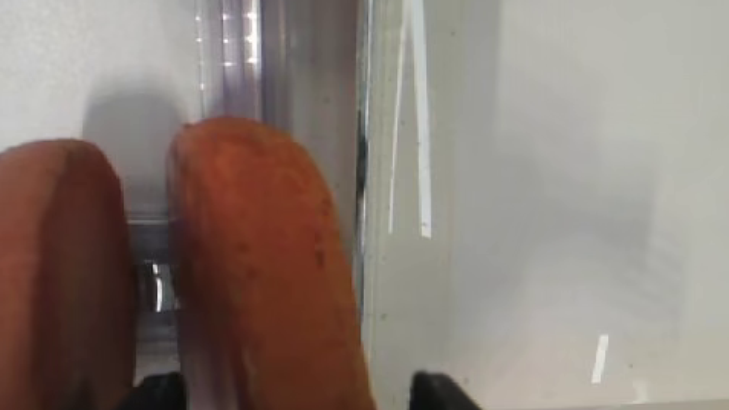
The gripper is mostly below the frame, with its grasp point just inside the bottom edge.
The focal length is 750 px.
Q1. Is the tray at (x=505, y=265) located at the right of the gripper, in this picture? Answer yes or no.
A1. Yes

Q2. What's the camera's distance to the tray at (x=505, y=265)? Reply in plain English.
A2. Somewhere near 0.199 metres.

